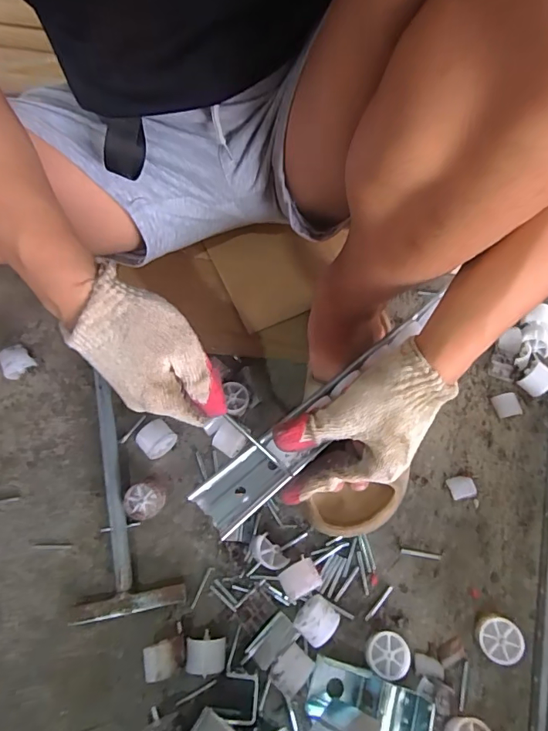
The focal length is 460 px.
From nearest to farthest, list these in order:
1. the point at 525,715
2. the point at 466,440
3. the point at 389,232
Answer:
the point at 389,232 → the point at 525,715 → the point at 466,440

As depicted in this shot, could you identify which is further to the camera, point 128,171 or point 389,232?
point 128,171

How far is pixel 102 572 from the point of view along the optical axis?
43.5 centimetres

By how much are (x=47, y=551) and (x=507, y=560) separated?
0.443 m

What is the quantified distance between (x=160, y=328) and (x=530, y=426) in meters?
0.413

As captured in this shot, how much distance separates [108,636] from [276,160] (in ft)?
1.466

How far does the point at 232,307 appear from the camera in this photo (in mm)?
549

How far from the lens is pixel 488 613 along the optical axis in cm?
42.3

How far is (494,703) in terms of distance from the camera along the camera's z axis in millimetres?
398

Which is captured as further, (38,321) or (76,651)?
(38,321)

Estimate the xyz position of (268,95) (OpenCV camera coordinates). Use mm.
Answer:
(-5, -217, 369)

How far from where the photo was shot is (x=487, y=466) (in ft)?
1.592

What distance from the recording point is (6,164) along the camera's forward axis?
0.304m

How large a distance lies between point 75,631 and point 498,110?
0.496 metres

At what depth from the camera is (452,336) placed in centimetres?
32.0

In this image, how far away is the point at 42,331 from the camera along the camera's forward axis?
0.539 metres

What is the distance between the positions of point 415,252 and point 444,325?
0.194 ft

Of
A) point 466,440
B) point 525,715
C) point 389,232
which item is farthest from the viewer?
point 466,440

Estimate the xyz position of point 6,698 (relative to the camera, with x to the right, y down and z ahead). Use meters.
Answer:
(-0.232, 0.288, 0.399)

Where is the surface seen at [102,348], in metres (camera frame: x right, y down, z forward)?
(-0.123, -0.012, 0.330)

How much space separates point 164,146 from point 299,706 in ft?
1.675

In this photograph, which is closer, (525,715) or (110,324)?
(110,324)

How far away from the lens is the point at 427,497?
47.1 centimetres
